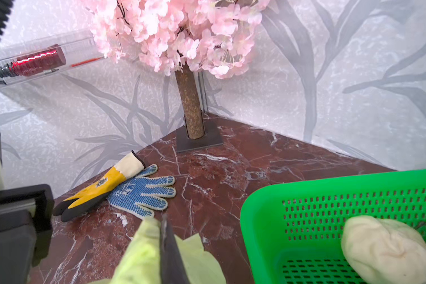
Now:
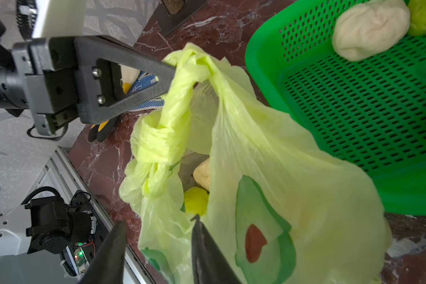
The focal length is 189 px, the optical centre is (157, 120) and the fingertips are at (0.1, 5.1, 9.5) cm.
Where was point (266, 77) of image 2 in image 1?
[259, 248]
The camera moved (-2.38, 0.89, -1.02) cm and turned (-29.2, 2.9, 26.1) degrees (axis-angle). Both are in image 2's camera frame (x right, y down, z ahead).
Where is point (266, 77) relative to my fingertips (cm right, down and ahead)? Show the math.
Same point in image 1: (259, 248)
Lens distortion: small, but non-square pixels can throw off triangulation
Depth ≈ 26.8 cm
Right of the camera ≈ 15.6 cm
Down from the camera ≈ -5.8 cm
Offset = (right, down, depth) - fingertips = (15.6, -5.8, 26.8) - (0.1, 5.1, 9.5) = (15.5, -10.9, 17.3) cm
Between the fingers? no
